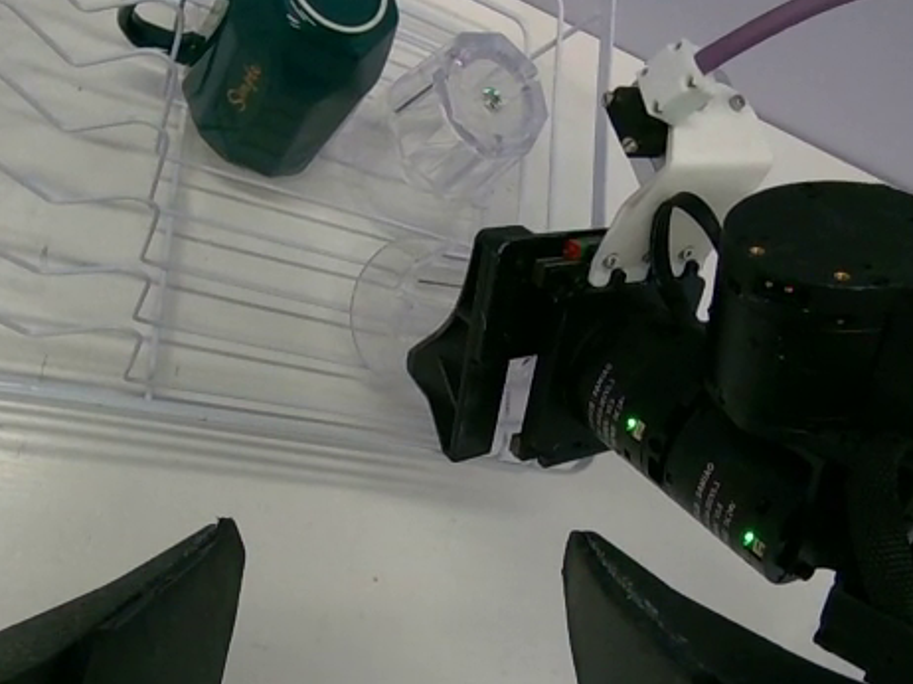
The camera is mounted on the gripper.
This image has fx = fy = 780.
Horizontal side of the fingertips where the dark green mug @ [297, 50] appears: left
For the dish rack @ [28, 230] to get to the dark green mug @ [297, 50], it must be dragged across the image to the right.
